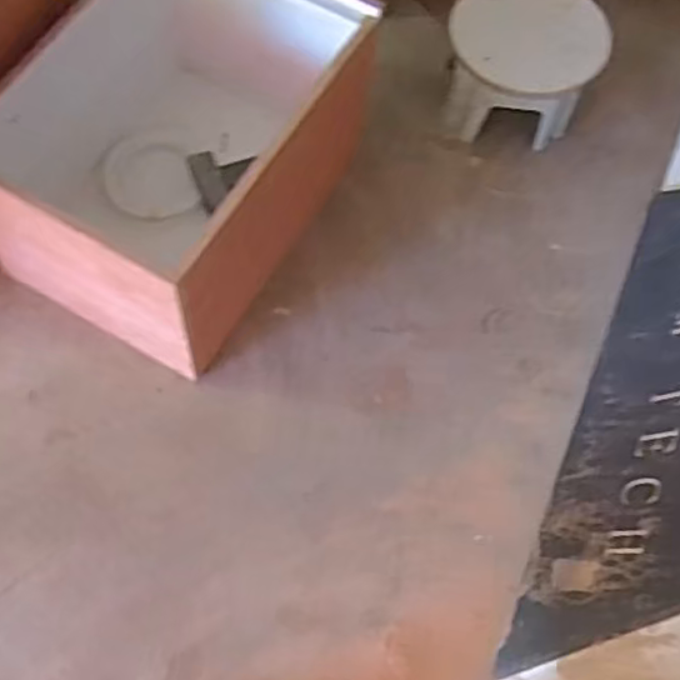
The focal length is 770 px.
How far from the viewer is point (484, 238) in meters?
1.68

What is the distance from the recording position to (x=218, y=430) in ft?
4.76

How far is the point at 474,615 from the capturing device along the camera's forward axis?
4.403ft

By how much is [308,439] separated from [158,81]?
0.80 meters

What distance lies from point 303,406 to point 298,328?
0.17 meters

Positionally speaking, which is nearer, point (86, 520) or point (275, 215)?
point (86, 520)

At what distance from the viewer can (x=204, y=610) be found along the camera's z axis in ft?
4.30

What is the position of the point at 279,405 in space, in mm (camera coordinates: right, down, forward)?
(-120, 130, 1512)

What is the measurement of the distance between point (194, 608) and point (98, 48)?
3.563 ft

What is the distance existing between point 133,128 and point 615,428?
112.9cm

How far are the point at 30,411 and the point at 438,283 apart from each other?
867 mm

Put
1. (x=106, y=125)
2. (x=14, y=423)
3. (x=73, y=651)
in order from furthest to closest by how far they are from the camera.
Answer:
(x=106, y=125) > (x=14, y=423) > (x=73, y=651)

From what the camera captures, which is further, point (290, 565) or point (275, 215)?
point (275, 215)

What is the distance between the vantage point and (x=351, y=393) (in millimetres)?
1554

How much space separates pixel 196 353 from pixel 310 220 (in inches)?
19.42

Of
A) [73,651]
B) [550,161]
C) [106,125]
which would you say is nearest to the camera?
[73,651]

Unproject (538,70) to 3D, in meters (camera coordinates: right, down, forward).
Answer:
(0.408, -0.557, 1.707)

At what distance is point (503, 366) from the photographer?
157.8cm

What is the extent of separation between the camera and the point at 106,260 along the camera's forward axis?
125.8cm

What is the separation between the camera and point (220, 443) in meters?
1.44

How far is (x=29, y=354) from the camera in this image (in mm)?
1516

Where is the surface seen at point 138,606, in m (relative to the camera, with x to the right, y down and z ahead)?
(-0.358, 0.473, 1.314)
